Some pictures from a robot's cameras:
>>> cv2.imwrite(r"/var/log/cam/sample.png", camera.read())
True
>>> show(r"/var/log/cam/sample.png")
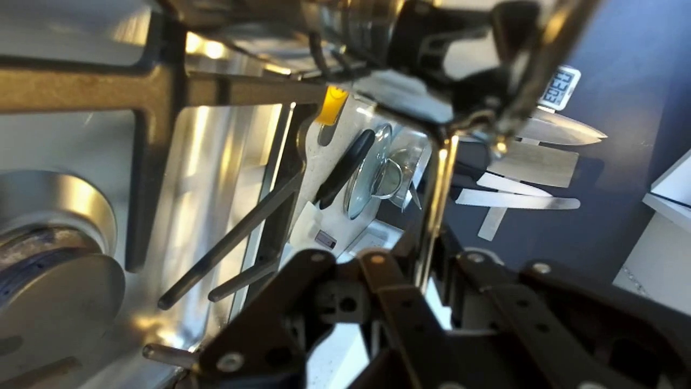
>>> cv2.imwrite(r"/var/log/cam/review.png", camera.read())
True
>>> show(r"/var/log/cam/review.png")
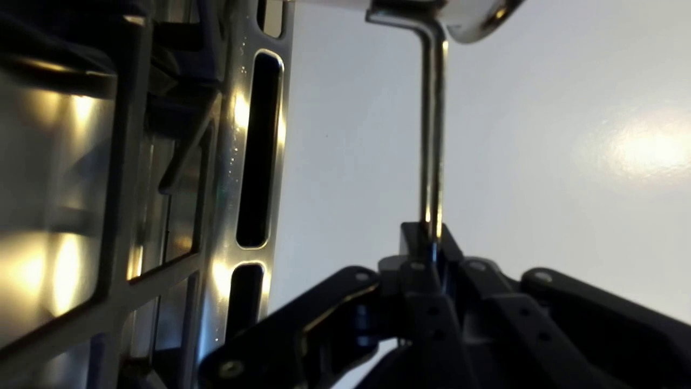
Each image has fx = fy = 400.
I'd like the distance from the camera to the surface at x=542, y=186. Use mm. Around 349 mm.
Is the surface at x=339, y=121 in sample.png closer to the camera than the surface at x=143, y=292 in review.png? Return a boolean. False
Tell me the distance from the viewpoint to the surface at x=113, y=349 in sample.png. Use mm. Around 259 mm.
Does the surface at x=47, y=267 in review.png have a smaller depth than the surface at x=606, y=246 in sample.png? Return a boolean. True
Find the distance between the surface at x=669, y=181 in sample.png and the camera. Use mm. Around 745 mm.
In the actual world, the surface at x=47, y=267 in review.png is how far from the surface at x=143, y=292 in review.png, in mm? Around 87 mm.
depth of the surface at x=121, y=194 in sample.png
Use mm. Around 227 mm.
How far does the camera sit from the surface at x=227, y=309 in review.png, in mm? Around 270 mm.
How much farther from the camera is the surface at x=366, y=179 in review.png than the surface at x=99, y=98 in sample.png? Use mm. 221 mm.
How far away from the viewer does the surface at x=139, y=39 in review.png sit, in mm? Around 139 mm.
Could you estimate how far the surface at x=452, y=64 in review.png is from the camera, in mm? Around 338 mm.
